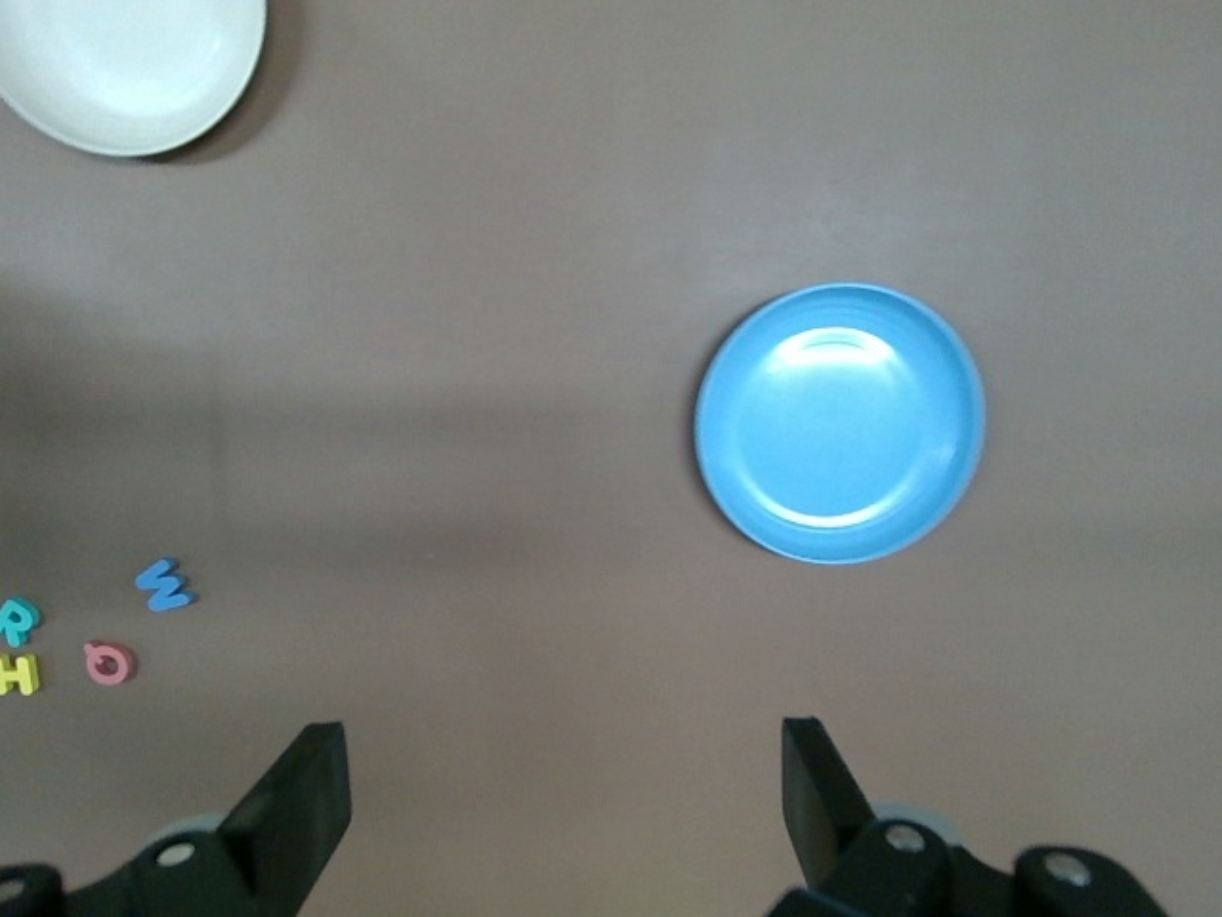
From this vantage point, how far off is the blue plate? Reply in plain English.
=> It's 0.528m away.
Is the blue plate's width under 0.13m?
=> No.
